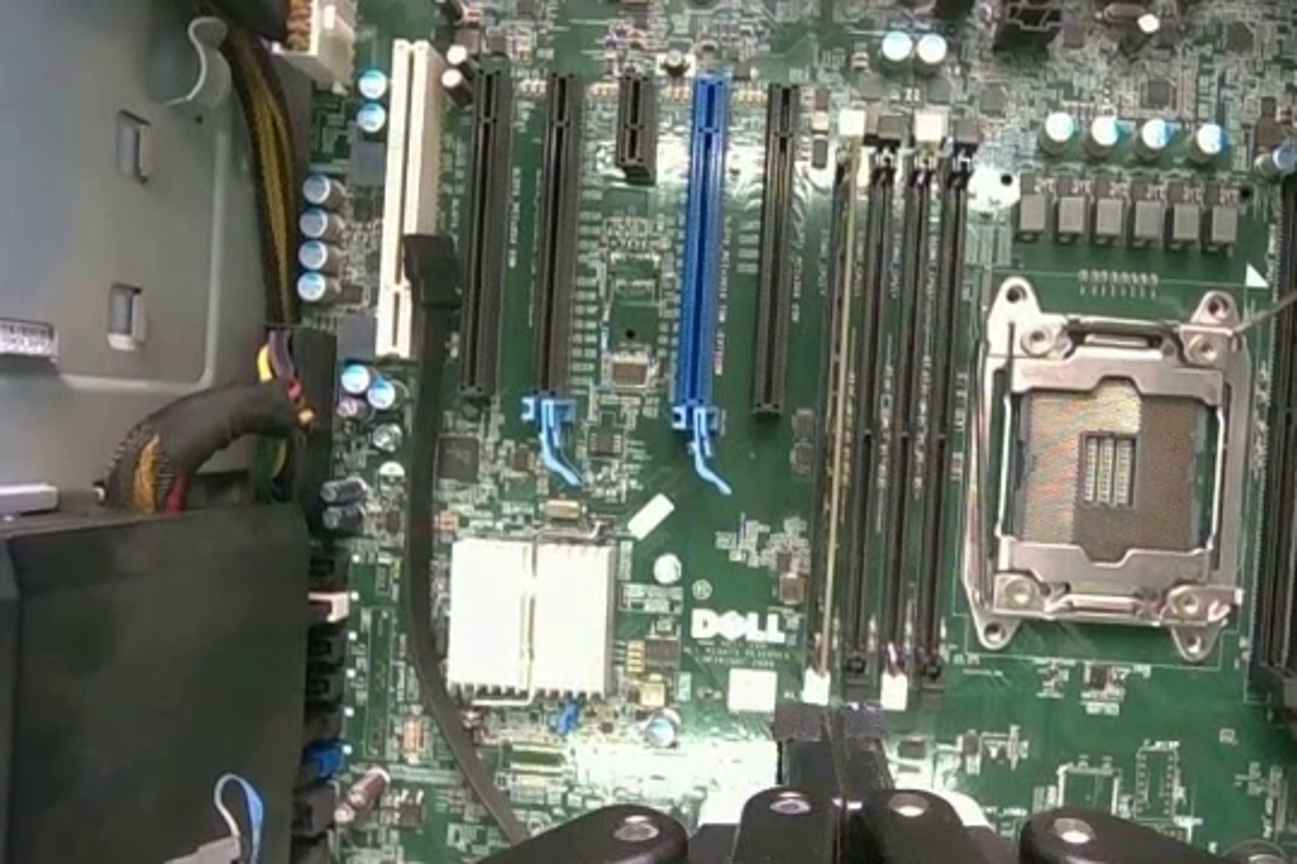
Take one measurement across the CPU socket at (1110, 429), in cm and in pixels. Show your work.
True size ≈ 8.4 cm
Edge pixels: (1099, 621), (1117, 318)
Apparent size = √((1117 - 1099)² + (621 - 318)²) = 304 px
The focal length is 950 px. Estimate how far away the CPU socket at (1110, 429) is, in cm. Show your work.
Distance from the camera = focal length × true size / apparent size = 950 × 8.4 / 304 = 26.2 cm
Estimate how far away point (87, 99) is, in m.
0.199
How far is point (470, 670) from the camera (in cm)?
26.4
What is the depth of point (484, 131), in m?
0.263
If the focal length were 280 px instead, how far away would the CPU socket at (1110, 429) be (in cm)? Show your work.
Distance from the camera = focal length × true size / apparent size = 280 × 8.4 / 304 = 7.7 cm
